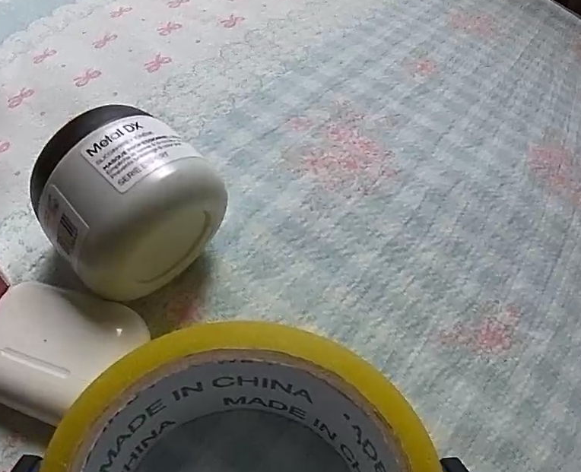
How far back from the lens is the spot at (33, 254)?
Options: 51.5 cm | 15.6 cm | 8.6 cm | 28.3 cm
15.6 cm
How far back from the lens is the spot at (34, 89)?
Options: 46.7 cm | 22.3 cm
22.3 cm
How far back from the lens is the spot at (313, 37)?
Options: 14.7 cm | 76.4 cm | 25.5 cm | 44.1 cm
25.5 cm
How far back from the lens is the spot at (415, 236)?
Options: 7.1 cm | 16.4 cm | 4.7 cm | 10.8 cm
16.4 cm
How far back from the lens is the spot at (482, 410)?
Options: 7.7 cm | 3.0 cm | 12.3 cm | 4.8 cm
12.3 cm
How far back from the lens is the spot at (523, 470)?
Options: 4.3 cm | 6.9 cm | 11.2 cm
11.2 cm
